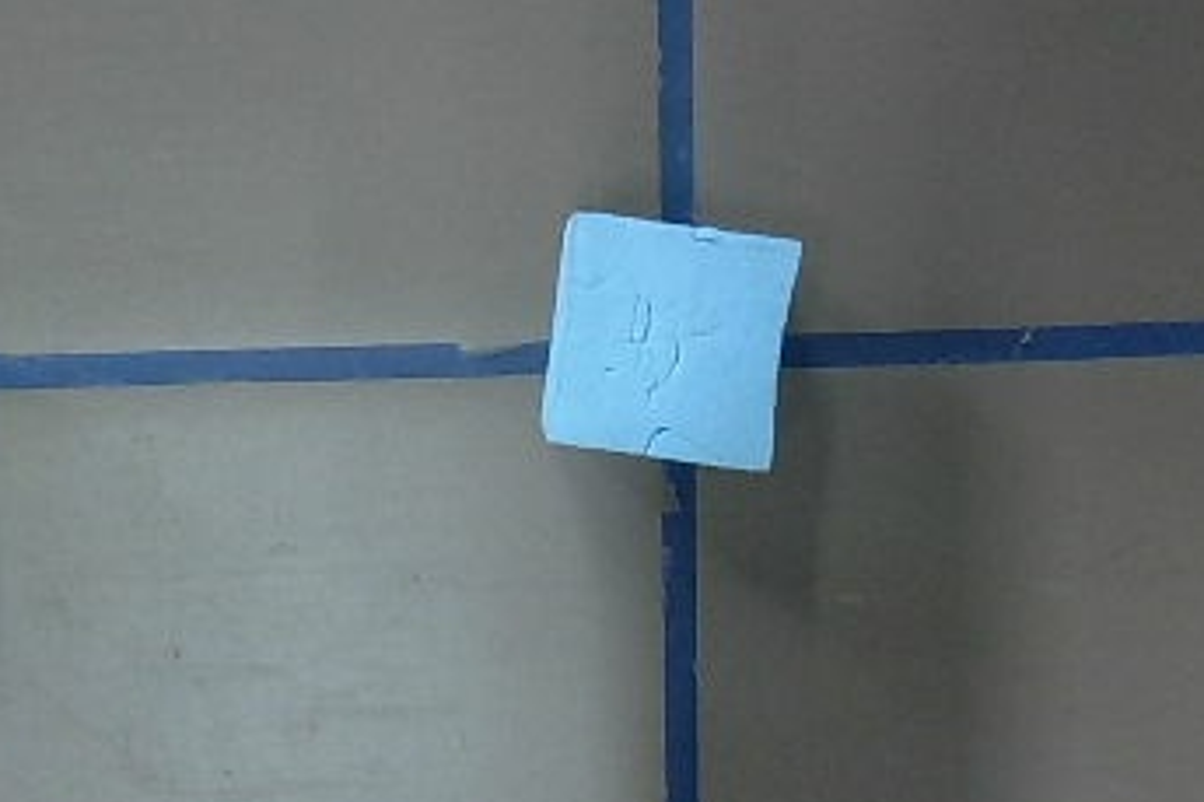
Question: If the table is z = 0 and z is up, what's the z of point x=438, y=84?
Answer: 0.0 inches

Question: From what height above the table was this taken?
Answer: 18.7 inches

